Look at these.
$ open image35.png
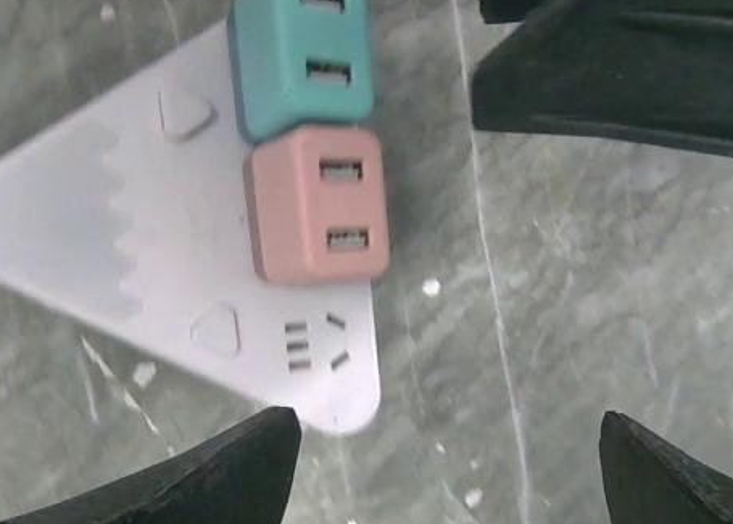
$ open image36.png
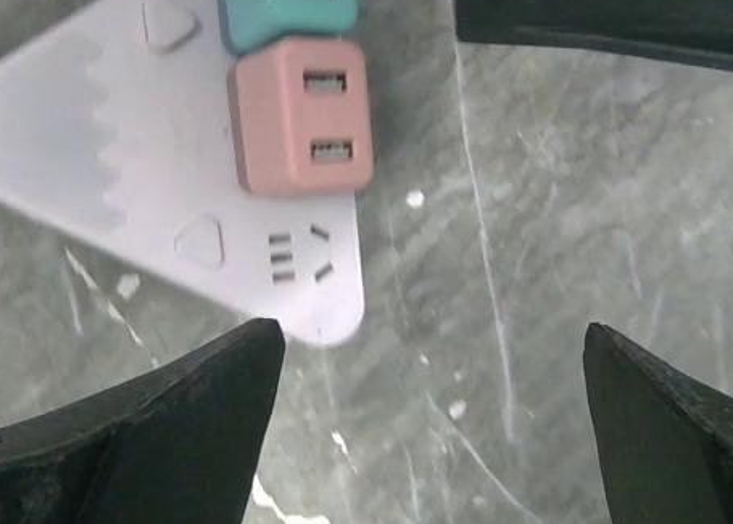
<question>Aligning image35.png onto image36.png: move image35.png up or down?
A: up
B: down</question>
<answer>A</answer>
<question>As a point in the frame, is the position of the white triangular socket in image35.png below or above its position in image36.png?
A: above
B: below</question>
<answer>B</answer>
